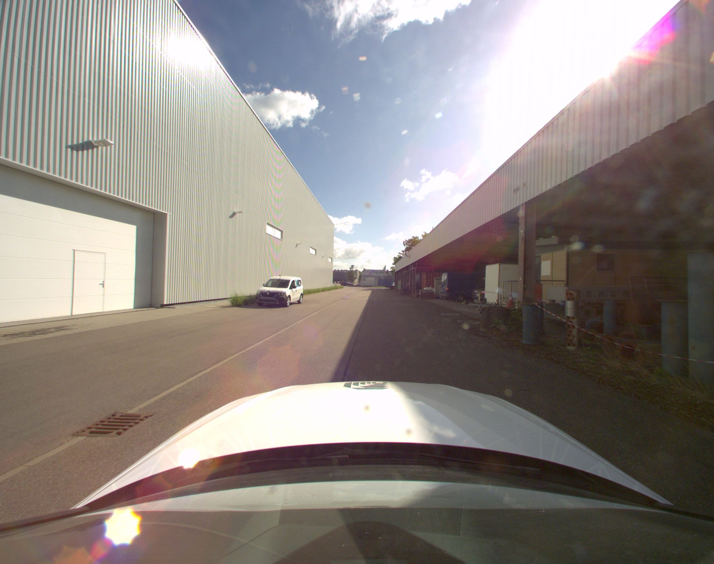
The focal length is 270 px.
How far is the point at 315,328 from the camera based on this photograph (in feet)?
29.3

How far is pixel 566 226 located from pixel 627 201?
403 centimetres

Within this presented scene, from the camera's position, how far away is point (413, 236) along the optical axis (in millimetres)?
70433

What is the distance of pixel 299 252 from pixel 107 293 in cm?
2402

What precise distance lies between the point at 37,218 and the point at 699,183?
71.5 ft

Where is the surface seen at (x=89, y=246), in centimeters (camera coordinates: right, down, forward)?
(-998, -125, 979)

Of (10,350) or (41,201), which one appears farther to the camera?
(41,201)

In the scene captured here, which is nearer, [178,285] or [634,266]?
[634,266]

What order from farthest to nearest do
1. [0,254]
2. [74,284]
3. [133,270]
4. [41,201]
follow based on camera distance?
[133,270], [74,284], [41,201], [0,254]

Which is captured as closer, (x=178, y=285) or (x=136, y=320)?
(x=136, y=320)

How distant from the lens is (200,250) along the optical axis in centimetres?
1502

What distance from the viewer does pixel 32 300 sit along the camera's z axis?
8.22m

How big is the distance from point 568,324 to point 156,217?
16227mm

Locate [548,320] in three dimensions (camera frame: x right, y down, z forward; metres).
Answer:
(5.40, 1.13, 7.75)

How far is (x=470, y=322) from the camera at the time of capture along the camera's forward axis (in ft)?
32.5

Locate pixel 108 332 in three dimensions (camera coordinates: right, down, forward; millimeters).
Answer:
(-6827, 1381, 7186)

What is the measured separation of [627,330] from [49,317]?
16.4m

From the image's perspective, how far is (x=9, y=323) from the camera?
7.65 m

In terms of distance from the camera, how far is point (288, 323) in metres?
10.1

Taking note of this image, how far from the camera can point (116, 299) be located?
10.9 metres

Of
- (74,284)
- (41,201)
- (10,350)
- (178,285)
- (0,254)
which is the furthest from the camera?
(178,285)

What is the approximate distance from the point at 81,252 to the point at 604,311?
52.8 ft

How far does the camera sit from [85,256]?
967cm
